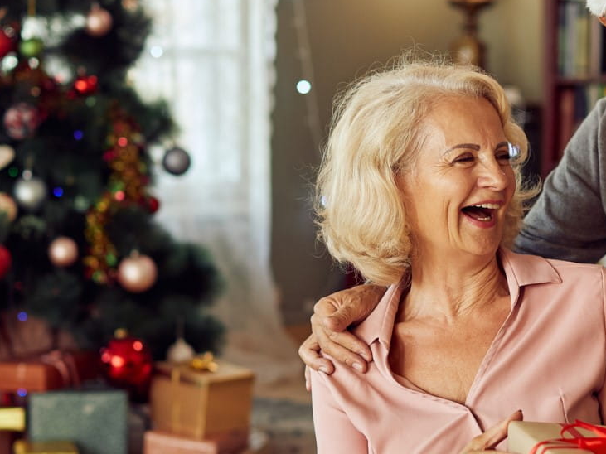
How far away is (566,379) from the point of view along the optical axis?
1.77 meters

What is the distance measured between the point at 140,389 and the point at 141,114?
0.79m

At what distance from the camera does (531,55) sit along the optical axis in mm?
5787

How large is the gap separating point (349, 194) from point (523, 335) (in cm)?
34

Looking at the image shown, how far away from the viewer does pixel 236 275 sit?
17.4 ft

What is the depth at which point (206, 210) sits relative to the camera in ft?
17.1

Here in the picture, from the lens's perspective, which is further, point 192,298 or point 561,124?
point 561,124

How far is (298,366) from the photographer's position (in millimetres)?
5116

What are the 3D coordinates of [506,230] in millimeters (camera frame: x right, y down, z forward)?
(315, 6, 1989)

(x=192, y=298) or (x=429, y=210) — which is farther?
(x=192, y=298)

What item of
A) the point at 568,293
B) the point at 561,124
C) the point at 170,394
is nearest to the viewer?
the point at 568,293

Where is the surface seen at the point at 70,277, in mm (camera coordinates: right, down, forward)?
(-647, 140, 3675)

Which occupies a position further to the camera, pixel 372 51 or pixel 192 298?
pixel 372 51

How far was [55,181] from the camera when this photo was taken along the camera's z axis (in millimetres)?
3692

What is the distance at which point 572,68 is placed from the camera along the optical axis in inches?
200

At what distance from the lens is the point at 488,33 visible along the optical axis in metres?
5.89

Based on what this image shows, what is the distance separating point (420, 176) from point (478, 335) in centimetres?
25

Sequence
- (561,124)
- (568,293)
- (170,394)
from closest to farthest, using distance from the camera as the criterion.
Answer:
(568,293)
(170,394)
(561,124)

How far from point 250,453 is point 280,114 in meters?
2.08

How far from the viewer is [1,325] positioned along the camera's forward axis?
3.83 meters

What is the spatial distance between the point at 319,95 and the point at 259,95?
349 mm

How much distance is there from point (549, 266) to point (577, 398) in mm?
211

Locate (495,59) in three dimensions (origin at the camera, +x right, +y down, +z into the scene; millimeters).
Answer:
(884, -773, 5904)
